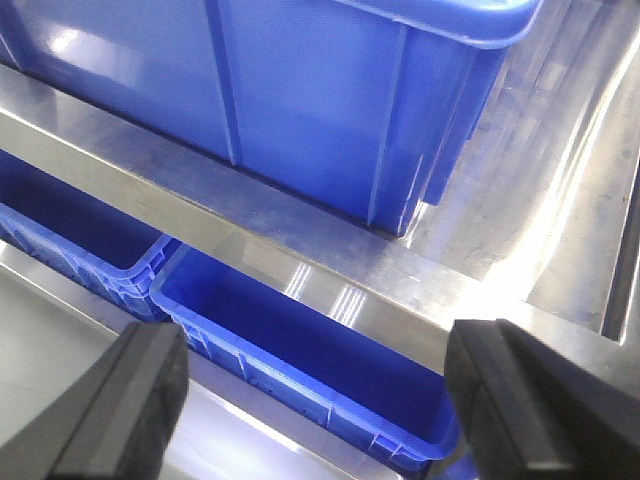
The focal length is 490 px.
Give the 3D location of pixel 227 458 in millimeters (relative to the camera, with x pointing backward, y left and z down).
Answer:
(-1006, 184, 471)

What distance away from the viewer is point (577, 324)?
26.7 cm

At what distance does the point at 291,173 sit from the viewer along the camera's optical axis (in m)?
0.319

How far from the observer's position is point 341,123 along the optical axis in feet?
0.870

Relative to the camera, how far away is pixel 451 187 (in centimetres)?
35.8

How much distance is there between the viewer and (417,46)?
0.211 m

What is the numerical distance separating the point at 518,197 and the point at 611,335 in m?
0.114

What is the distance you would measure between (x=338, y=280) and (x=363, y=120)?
9.1 centimetres

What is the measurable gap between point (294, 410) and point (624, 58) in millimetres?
589

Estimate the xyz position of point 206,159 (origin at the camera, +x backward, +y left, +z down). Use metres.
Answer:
(-0.330, 0.075, -0.043)

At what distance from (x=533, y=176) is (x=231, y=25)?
242mm

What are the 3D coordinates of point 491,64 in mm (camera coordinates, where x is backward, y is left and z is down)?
(-225, -78, -72)

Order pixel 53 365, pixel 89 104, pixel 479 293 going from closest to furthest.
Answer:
pixel 479 293, pixel 89 104, pixel 53 365

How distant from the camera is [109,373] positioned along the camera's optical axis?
92mm

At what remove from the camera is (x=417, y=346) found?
0.290 m

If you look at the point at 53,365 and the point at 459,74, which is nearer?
the point at 459,74

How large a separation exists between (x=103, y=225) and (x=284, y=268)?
27.94 inches

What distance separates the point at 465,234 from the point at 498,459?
257 millimetres

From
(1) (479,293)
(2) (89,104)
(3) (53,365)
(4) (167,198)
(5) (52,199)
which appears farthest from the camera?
(3) (53,365)

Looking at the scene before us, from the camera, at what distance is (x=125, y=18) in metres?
0.287

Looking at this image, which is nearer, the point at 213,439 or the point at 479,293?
the point at 479,293

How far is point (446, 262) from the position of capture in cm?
31.5

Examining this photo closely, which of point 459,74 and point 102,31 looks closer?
point 459,74
